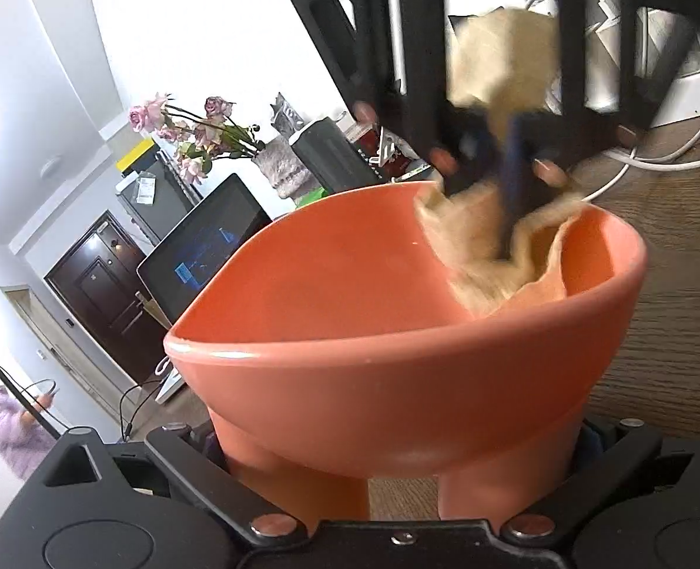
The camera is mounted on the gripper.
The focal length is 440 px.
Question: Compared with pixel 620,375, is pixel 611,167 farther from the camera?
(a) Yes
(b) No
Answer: (a) Yes

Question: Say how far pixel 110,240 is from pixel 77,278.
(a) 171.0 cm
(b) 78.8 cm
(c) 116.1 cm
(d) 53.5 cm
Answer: (d) 53.5 cm

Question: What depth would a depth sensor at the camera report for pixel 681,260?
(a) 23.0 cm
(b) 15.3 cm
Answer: (b) 15.3 cm

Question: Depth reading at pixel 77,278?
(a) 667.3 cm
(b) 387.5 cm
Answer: (b) 387.5 cm

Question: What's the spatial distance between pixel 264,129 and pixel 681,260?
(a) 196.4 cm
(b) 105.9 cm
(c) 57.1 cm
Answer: (b) 105.9 cm

